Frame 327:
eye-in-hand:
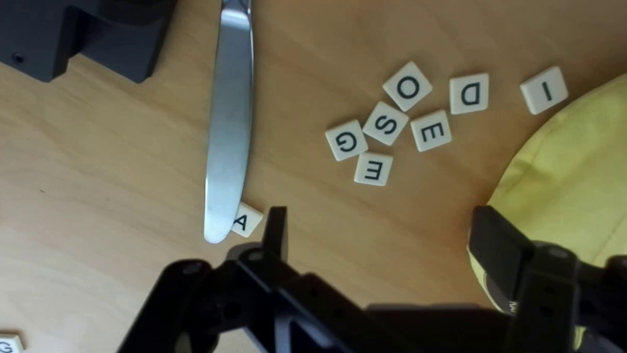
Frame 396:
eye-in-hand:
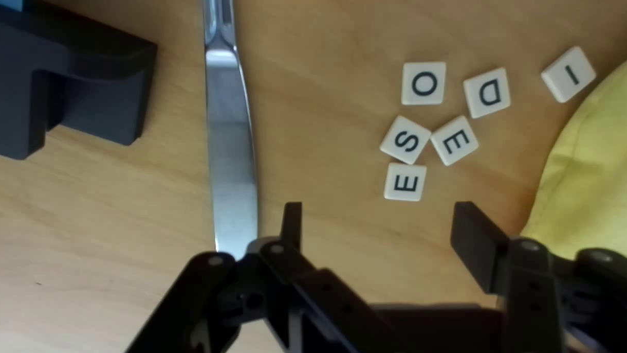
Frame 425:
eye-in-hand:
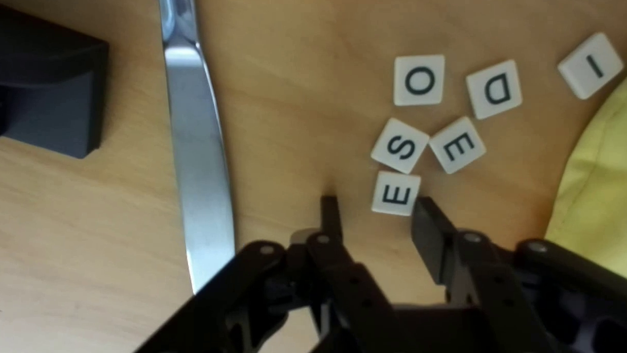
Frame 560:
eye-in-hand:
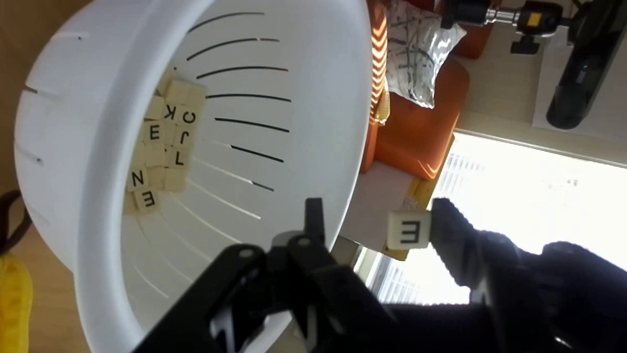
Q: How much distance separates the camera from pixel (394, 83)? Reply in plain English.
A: The distance between the lens and pixel (394, 83) is 122.2 cm.
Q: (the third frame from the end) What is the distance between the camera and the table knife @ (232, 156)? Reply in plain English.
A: The depth at the table knife @ (232, 156) is 17.5 cm.
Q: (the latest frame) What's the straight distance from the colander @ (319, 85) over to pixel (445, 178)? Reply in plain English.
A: Going straight from the colander @ (319, 85) to pixel (445, 178) covers 134.4 cm.
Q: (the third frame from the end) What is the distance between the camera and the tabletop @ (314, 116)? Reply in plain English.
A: The tabletop @ (314, 116) is at a depth of 17.4 cm.
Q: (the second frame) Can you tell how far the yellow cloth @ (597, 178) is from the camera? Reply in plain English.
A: The yellow cloth @ (597, 178) is at a depth of 17.2 cm.
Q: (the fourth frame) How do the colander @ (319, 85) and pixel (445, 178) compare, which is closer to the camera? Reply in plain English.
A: Between pixel (445, 178) and the colander @ (319, 85), the nearer to the camera turns out to be the colander @ (319, 85).
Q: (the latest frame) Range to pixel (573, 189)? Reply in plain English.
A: The distance between the lens and pixel (573, 189) is 137.7 cm.
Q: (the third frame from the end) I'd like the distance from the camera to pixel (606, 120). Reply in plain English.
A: From the lens, pixel (606, 120) is about 17.0 cm away.
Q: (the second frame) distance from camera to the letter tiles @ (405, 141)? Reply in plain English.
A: The letter tiles @ (405, 141) lie at roughly 17.9 cm from the camera.
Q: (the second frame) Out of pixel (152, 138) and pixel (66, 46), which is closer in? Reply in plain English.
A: Of pixel (152, 138) and pixel (66, 46), nearest the camera position is pixel (66, 46).
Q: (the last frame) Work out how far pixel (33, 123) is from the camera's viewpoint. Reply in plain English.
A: Looking through the camera, pixel (33, 123) is about 16.6 cm away.
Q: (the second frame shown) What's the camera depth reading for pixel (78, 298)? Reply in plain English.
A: In camera coordinates, pixel (78, 298) has a depth of 20.1 cm.
